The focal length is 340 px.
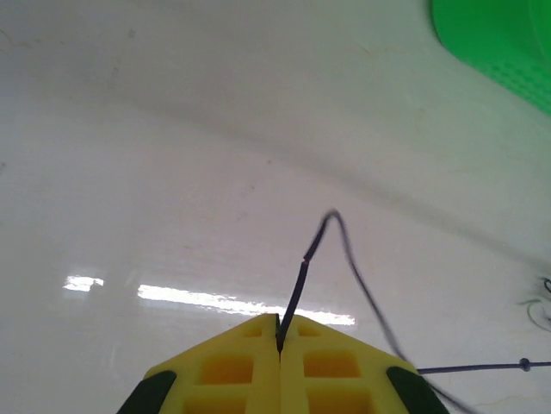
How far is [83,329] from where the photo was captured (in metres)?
0.18

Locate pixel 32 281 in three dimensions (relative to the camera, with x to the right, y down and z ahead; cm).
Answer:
(-12.2, 3.7, 16.7)

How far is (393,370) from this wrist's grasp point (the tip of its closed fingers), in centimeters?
3.7

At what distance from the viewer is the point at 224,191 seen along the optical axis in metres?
0.18

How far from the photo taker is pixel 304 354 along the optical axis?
0.07 m

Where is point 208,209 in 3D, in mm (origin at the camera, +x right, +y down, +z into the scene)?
(-36, 1, 183)

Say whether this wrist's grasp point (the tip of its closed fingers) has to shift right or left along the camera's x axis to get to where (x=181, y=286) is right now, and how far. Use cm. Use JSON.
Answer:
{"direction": "left", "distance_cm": 5.4}

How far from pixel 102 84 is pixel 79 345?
0.14m

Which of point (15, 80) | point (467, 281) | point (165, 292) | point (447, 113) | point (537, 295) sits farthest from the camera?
point (537, 295)

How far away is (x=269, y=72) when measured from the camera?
175 mm

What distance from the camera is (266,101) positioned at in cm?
17.8

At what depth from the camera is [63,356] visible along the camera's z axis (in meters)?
0.18

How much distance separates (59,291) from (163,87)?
0.12 metres

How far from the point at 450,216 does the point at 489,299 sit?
8.2cm

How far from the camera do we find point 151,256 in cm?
18.0

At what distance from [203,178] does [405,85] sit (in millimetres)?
128

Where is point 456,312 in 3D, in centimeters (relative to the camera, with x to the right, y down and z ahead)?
(13.4, 7.8, 24.9)

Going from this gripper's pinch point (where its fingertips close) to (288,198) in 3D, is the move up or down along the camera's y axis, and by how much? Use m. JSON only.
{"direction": "up", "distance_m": 0.039}

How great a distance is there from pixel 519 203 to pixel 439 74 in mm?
116

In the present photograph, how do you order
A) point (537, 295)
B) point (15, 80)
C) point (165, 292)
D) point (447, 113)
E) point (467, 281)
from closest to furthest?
point (15, 80)
point (165, 292)
point (447, 113)
point (467, 281)
point (537, 295)

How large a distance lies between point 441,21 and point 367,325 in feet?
0.63

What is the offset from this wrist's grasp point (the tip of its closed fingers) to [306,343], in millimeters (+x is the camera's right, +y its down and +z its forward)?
(5, -5, -20)

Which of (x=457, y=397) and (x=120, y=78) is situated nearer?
(x=120, y=78)

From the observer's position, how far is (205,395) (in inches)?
2.31

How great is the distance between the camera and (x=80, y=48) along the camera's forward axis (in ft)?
0.50

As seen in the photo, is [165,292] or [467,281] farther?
[467,281]

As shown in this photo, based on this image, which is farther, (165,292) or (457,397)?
(457,397)
